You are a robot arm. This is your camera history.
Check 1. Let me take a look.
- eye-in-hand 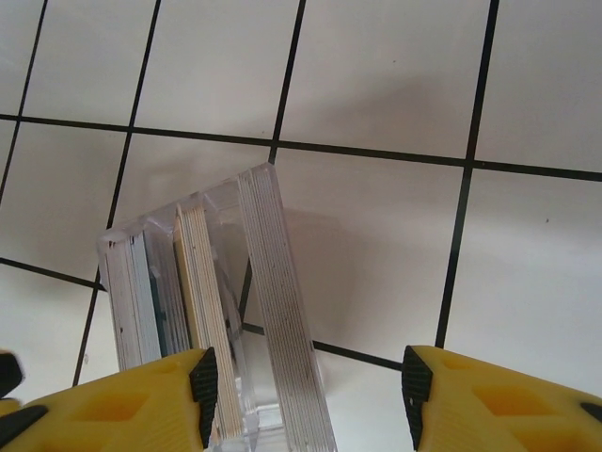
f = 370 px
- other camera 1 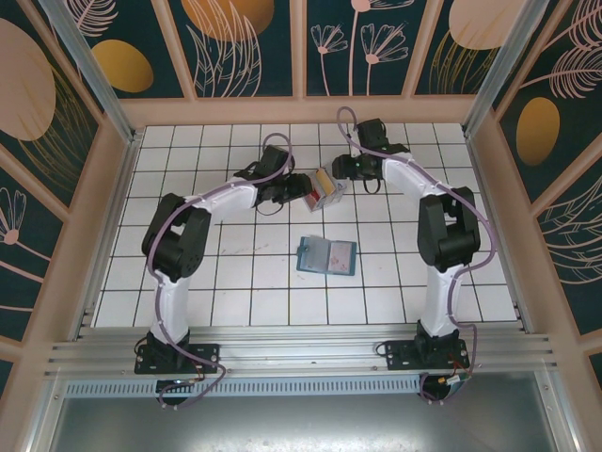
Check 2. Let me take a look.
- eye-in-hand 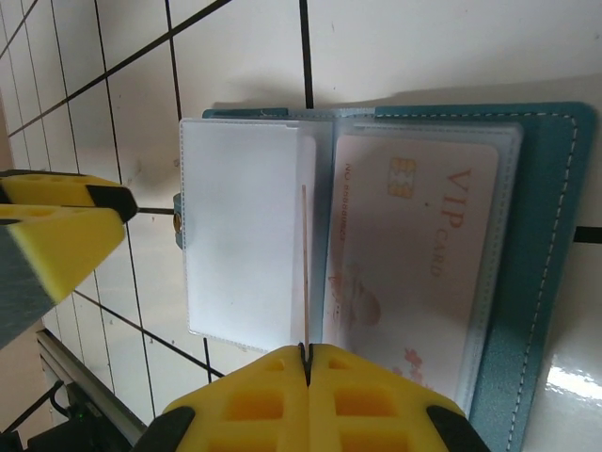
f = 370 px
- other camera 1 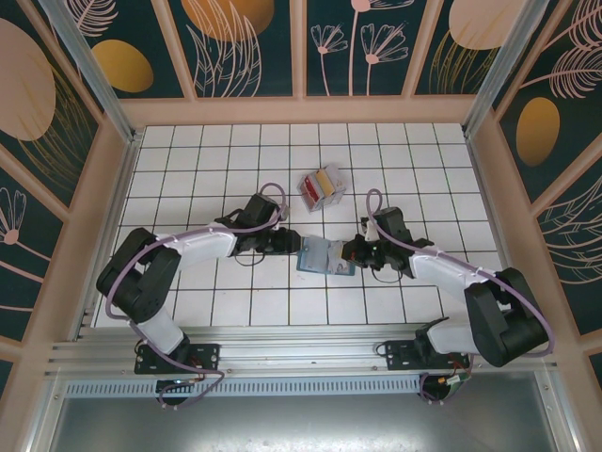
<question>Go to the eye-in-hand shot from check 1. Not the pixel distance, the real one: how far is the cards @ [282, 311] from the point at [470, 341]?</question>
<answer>3.8 inches.</answer>
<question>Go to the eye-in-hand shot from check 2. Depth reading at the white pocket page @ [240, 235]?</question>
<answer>5.9 inches.</answer>
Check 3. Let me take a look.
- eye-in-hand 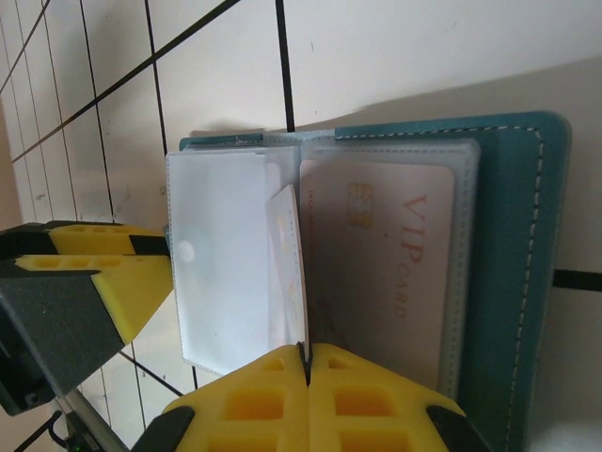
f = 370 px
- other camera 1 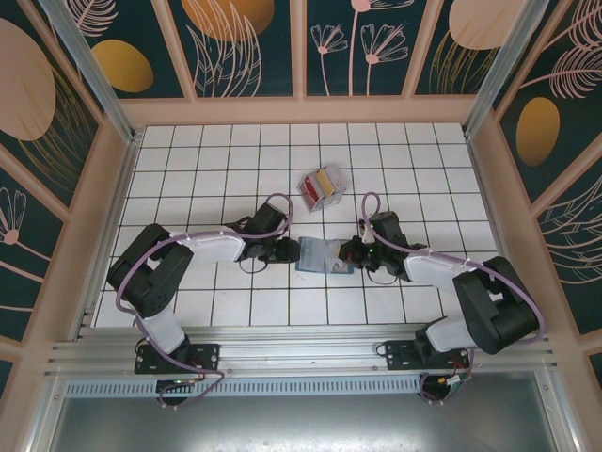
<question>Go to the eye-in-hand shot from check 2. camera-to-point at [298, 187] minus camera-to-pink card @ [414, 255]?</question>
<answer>0.9 inches.</answer>
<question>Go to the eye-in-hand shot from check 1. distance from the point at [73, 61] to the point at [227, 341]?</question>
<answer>9.3 inches.</answer>
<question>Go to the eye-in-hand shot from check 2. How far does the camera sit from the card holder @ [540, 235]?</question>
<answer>3.7 inches.</answer>
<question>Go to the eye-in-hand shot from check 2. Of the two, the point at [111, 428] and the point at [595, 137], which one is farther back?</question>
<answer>The point at [111, 428].</answer>
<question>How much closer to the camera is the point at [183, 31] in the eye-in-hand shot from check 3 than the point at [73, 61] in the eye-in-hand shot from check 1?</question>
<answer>3.2 inches.</answer>
